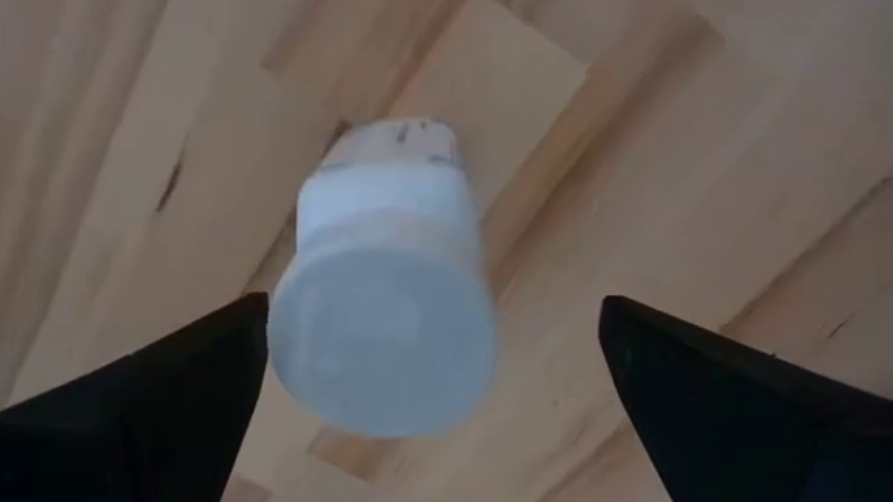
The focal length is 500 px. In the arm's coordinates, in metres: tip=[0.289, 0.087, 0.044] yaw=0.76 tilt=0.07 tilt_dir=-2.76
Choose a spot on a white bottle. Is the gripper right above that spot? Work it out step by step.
White bottle: at (384, 314)
Going straight down, the gripper lands at: (445, 322)
Gap right in the picture ~ -0.011 m
Gap up in the picture ~ 0.013 m
Picture right, in the arm's axes = (cos(yaw), sin(yaw)) = (cos(0.76), sin(0.76)) = (0.725, 0.689)
Picture up, in the arm's axes = (-sin(yaw), cos(yaw)) = (-0.689, 0.725)
Move = gap right * picture right + gap up * picture up = -0.011 * (0.725, 0.689) + 0.013 * (-0.689, 0.725) = (-0.017, 0.002) m
Goal = tip + move = (0.289, 0.087) + (-0.017, 0.002) = (0.272, 0.089) m
Length of the move = sqrt((-0.017)**2 + 0.002**2) = 0.017 m
Lined up (within 0.02 m)? 0.017 < 0.02, so yes
